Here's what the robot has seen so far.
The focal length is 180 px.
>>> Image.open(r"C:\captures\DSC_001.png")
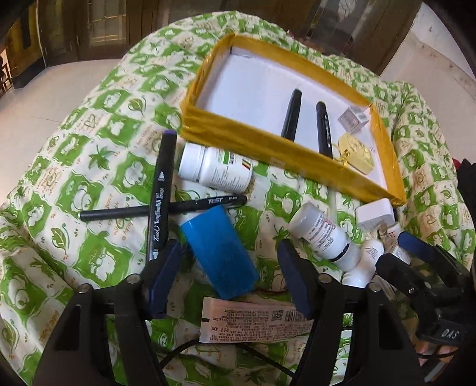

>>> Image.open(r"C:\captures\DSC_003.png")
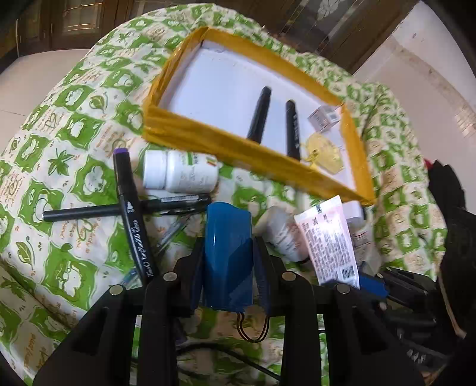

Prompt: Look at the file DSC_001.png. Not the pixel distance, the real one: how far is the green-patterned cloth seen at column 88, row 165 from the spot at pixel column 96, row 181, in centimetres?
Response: Straight line: 2.0cm.

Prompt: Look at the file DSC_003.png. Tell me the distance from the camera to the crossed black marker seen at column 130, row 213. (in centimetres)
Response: 10.5cm, roughly.

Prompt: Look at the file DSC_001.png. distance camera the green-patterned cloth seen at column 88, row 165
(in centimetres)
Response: Roughly 12.9cm.

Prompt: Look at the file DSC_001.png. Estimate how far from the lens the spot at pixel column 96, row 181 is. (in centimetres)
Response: I'd estimate 12.7cm.

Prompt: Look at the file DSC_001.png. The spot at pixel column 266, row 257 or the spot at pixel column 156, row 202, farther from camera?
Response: The farther one is the spot at pixel column 266, row 257.

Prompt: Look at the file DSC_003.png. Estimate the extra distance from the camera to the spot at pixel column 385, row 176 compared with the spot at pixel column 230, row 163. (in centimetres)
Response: Just about 6.0cm.

